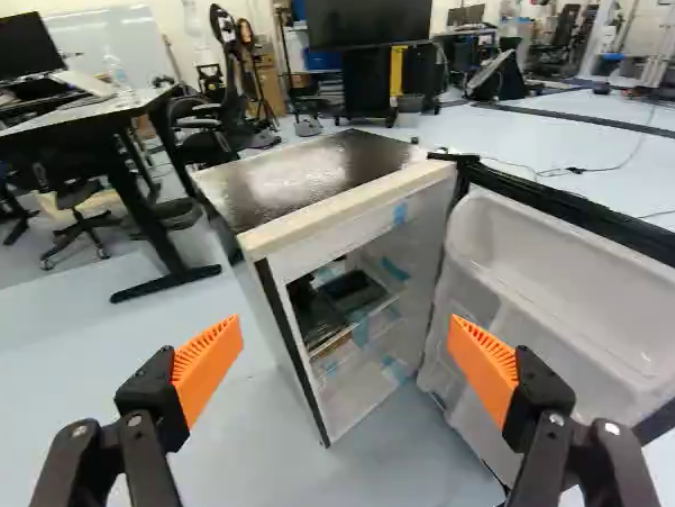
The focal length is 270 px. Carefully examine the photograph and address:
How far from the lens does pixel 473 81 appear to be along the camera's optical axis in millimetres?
4571

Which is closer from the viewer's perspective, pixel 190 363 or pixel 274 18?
pixel 190 363

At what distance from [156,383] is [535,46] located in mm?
8507

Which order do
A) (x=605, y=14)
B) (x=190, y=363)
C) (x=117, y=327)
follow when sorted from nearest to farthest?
(x=190, y=363) → (x=117, y=327) → (x=605, y=14)

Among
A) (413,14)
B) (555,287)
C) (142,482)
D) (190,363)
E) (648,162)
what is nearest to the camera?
(142,482)

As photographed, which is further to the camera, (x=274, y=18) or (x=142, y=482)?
(x=274, y=18)

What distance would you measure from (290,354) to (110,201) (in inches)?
99.15

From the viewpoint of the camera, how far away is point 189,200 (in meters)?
1.523

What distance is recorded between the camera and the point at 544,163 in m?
2.423

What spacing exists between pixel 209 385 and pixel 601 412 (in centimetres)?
56.3

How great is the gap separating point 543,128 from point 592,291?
391.4 centimetres

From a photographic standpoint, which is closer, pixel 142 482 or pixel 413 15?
pixel 142 482

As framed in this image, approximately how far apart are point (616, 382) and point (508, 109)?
497.3 centimetres

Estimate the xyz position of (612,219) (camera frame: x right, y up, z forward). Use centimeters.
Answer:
(37.4, 4.6, 34.7)

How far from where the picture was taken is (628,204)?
177.4 centimetres

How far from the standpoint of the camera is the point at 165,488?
0.264 feet

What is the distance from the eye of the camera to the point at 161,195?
2634 millimetres

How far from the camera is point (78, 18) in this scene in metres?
3.319

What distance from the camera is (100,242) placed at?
6.045ft

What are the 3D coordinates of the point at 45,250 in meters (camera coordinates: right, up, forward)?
(-2.116, 0.023, 1.965)

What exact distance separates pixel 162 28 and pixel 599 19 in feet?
26.283

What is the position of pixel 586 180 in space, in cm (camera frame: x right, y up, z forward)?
(201.5, 59.0, 208.7)

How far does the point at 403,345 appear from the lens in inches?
36.28
